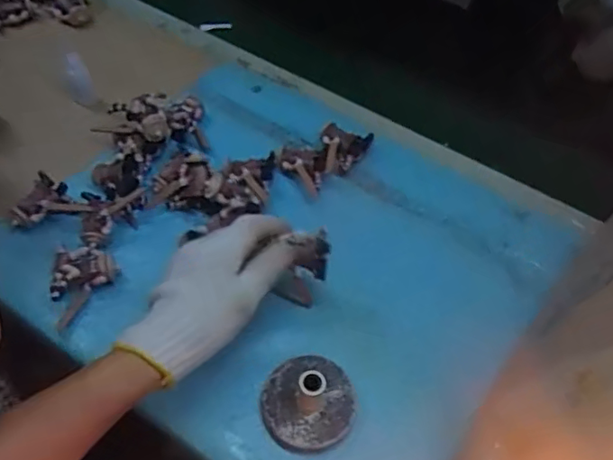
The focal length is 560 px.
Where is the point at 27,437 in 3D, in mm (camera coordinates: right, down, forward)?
(-183, 136, 370)

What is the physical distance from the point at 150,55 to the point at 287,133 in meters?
0.248

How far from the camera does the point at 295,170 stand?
627 millimetres

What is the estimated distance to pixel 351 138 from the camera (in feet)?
2.127

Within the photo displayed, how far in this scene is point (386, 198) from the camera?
0.617 metres

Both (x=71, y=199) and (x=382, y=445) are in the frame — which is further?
(x=71, y=199)

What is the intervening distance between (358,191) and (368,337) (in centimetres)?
17.2

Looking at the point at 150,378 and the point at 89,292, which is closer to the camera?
the point at 150,378

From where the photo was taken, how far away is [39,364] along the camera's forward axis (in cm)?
52.8

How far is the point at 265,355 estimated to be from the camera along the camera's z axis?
508mm

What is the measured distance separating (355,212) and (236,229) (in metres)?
0.181

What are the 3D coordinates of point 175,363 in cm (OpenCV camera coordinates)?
(-9.7, 9.8, 41.8)

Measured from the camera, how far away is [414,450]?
1.519ft

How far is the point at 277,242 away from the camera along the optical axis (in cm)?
49.2

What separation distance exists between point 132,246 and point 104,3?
15.54 inches

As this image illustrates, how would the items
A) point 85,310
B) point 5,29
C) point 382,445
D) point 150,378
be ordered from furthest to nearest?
point 5,29 → point 85,310 → point 382,445 → point 150,378

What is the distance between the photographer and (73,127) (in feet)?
2.132

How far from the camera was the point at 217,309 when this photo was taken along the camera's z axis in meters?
0.441

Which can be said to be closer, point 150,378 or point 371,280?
point 150,378

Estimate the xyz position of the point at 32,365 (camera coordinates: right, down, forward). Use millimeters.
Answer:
(-257, 127, 530)

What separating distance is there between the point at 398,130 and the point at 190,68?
306 millimetres

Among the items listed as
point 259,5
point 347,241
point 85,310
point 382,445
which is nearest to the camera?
point 382,445
